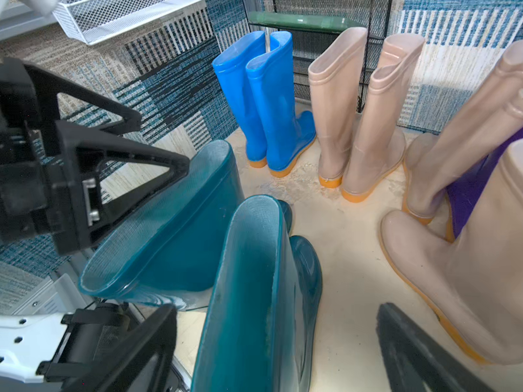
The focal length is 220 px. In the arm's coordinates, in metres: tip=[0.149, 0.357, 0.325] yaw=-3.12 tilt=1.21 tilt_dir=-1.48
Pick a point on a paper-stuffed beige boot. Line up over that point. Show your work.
Paper-stuffed beige boot: at (506, 285)
Spot straight below the gripper: (312, 384)
Offset right in the image ≈ 0.197 m
Offset up in the image ≈ 0.058 m
Image right, in the arm's axes = (cos(yaw), sin(yaw)) = (cos(-3.12), sin(-3.12)) = (-1.000, -0.022)
Image up, in the arm's axes = (-sin(yaw), cos(yaw)) = (0.022, -1.000)
Move = offset right * image right + offset up * image up = 0.197 * (-1.000, -0.022) + 0.058 * (0.022, -1.000) = (-0.196, -0.062) m
Target = tip + move = (0.149, 0.357) + (-0.196, -0.062) = (-0.047, 0.295) m
Distance to move = sqrt((-0.196)^2 + (-0.062)^2) = 0.206 m
Lined up already (within 0.02 m)? 0.206 >= 0.02, so no
